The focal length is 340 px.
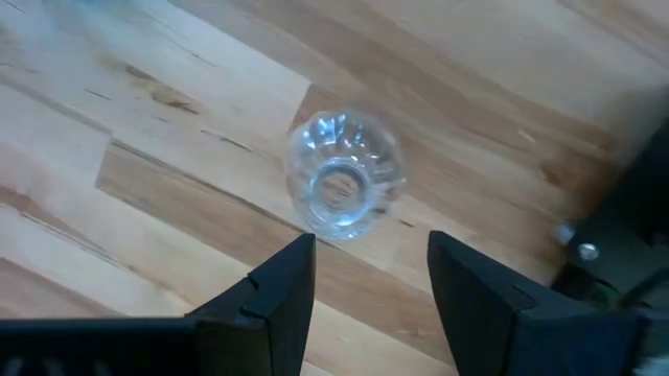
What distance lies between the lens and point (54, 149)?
22.7 cm

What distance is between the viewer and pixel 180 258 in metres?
0.244

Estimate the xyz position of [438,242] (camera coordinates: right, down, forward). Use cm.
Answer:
(2.7, 1.5, 9.7)

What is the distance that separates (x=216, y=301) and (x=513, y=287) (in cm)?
5.8

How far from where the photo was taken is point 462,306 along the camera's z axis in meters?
0.082

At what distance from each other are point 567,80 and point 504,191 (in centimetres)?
7.2

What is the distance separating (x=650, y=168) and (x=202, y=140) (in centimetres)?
26.1

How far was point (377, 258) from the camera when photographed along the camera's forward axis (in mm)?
234

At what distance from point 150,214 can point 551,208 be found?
269 mm

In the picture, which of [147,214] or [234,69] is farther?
[147,214]

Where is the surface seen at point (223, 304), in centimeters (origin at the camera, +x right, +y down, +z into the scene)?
(-2.2, 2.1, 6.2)

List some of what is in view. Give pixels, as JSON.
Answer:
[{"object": "upright clear vase", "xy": [346, 188]}]

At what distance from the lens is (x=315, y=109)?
20.8 centimetres

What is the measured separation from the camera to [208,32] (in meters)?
0.200

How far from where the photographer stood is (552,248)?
0.732 ft

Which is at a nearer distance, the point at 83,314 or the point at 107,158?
the point at 107,158

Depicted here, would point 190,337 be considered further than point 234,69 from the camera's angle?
No

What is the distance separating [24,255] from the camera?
0.252 metres
